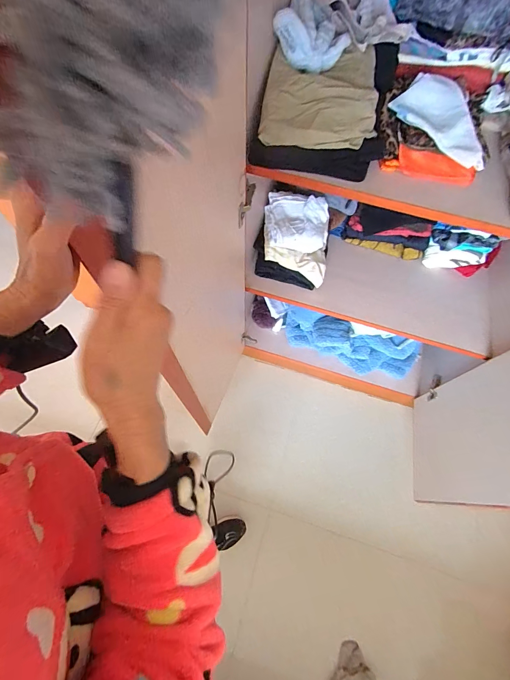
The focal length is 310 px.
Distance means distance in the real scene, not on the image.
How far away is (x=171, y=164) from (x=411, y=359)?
4.001 ft

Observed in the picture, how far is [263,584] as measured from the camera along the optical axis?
1308 millimetres

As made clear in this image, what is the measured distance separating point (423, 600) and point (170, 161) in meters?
1.618

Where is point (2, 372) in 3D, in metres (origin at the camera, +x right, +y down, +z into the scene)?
(-0.235, 0.030, 0.285)

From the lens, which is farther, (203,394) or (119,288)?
(203,394)

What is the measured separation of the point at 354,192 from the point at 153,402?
57.9 centimetres

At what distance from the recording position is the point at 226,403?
155.9 centimetres

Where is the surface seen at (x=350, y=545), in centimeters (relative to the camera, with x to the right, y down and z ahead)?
(39.4, 85.2, 127.2)

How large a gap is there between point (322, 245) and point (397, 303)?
313 mm

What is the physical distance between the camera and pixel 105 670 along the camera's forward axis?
211mm

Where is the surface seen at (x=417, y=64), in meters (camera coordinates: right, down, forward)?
(0.388, -0.658, 0.732)

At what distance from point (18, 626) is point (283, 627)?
56.25 inches

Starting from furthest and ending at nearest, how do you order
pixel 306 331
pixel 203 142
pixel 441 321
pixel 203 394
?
pixel 306 331, pixel 203 394, pixel 441 321, pixel 203 142

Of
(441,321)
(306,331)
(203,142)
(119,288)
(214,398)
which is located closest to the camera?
(119,288)

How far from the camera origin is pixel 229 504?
4.595ft

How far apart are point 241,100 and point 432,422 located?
4.027 ft

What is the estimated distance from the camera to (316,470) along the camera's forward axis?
1.444m

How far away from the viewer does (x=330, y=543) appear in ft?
4.264

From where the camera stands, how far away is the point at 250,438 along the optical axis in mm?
1522

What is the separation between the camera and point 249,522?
1363 millimetres

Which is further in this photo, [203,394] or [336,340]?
[336,340]

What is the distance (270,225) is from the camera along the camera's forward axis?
0.955 metres

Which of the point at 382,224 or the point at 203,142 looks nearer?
the point at 203,142
